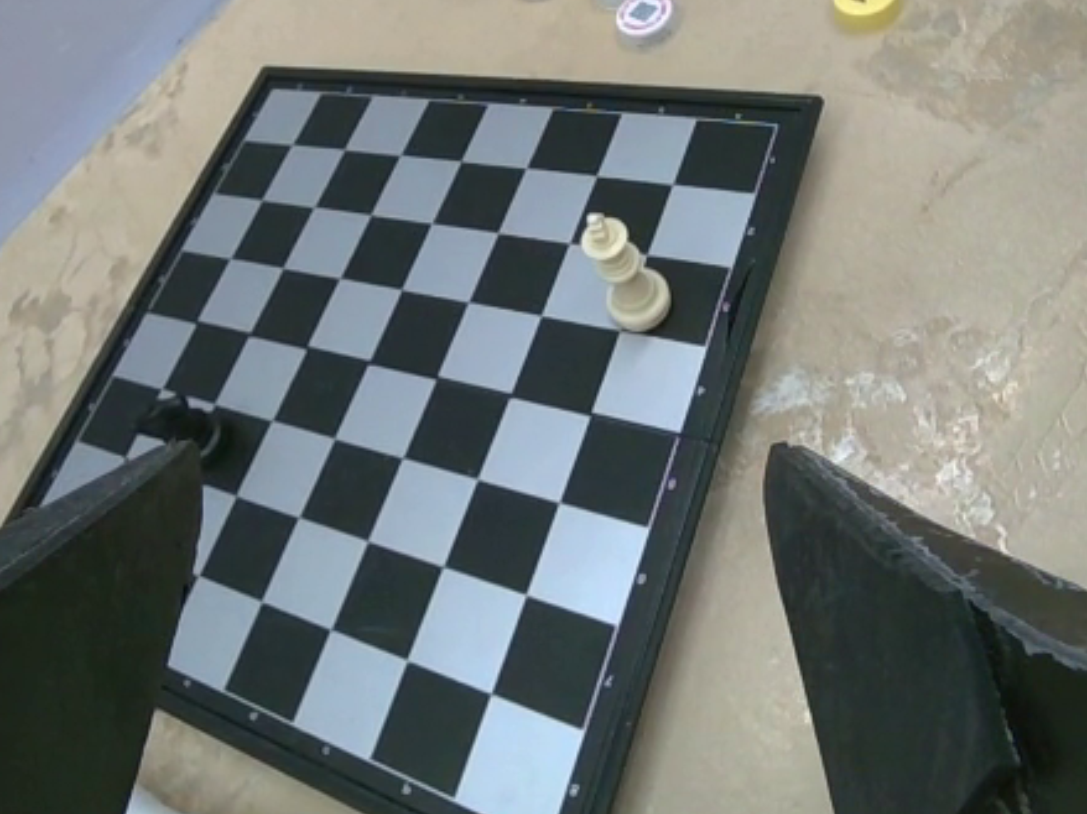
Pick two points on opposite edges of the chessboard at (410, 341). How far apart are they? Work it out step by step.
Real size ≈ 31.5 cm
Edges: (281, 768), (490, 79)
Apparent size = √((490 − 281)² + (768 − 79)²) = 720 px
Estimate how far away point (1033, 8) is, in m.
0.413
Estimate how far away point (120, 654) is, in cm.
11.7
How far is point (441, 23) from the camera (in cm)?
54.6
